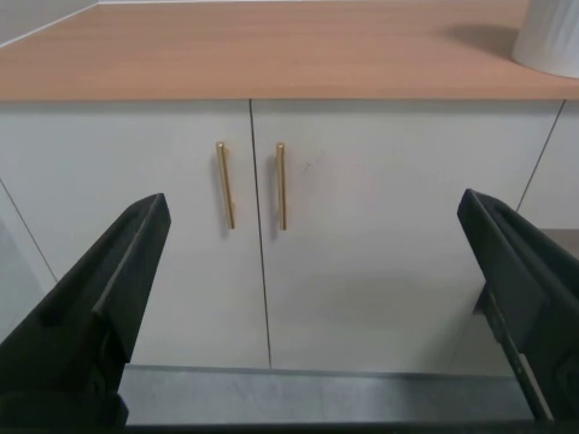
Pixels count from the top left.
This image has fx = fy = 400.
Q: Depth to the point at x=282, y=36, please. (Unit: centimetres) A rough figure will do.
A: Around 65 centimetres.
Q: Which sits in front relative to the camera, the counter at x=263, y=48 or the point at x=562, y=140?
A: The point at x=562, y=140.
Q: If I'm looking through this camera, how far away is the point at x=404, y=27? (Unit: centimetres) A rough figure will do.
A: Around 70 centimetres.
